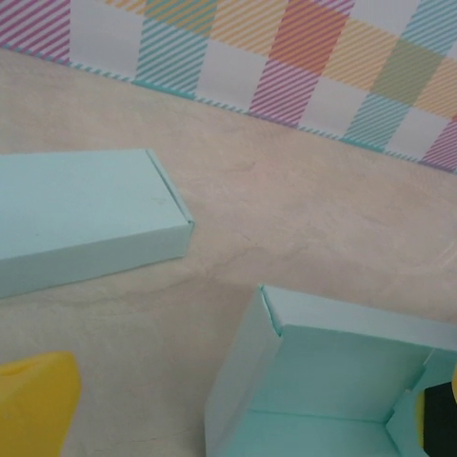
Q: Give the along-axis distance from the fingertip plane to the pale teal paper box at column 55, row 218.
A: Approx. 17.5 cm
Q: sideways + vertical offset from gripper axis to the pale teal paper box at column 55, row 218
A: 14.9 cm left; 3.7 cm down
